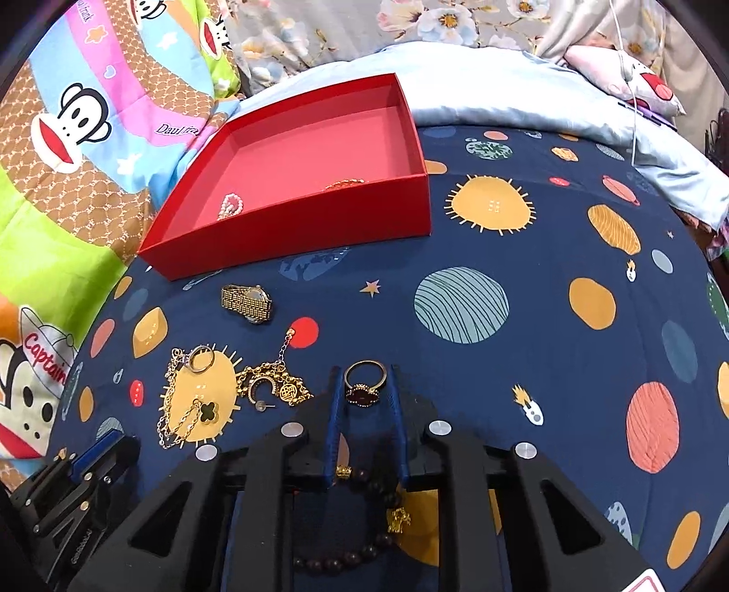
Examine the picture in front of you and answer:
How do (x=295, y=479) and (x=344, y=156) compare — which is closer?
(x=295, y=479)

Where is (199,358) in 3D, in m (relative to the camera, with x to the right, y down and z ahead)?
(-0.108, 0.034, 0.158)

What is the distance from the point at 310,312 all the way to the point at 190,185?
231mm

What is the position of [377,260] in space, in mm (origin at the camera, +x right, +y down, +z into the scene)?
(7, -28, 170)

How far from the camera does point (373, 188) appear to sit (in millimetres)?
143

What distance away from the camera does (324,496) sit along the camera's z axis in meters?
0.100

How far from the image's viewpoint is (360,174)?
227mm

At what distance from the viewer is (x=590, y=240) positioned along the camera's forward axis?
0.149 metres

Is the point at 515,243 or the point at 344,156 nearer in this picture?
the point at 515,243

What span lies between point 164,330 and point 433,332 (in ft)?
0.640

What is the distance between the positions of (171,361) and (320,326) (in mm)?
113

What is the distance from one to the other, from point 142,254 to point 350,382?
207mm

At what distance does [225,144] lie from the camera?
30.2 centimetres

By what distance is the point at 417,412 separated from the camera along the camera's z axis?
8.5 centimetres

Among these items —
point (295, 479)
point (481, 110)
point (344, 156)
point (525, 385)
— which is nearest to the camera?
point (295, 479)

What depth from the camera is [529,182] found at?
19.5 cm

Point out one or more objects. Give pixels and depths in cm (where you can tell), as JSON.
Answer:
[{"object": "dark red stone", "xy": [362, 391], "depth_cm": 12.0}, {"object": "cartoon-monkey quilt", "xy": [86, 136]}, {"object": "gold watch", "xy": [248, 302], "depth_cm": 16.3}, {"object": "small gold chain", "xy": [344, 184]}, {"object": "red box", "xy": [291, 227], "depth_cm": 16.7}, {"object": "dark beaded bracelet", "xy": [359, 523]}]

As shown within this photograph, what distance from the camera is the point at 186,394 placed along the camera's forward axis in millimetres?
144
